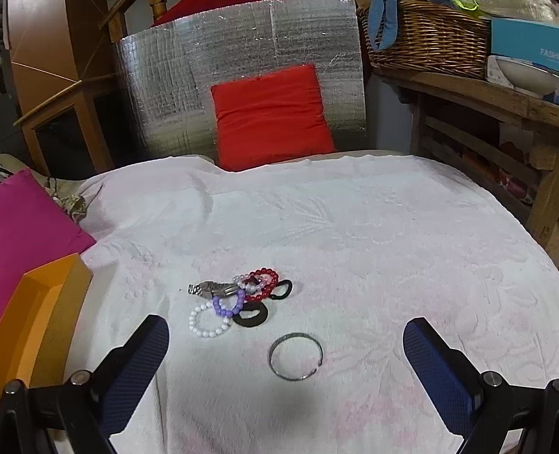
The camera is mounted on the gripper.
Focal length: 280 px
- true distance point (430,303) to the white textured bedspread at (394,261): 9 cm
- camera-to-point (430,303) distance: 33 cm
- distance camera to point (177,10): 82 cm
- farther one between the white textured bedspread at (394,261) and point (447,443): The white textured bedspread at (394,261)
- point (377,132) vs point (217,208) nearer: Point (217,208)
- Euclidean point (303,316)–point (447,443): 24 cm
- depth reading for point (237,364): 30 cm
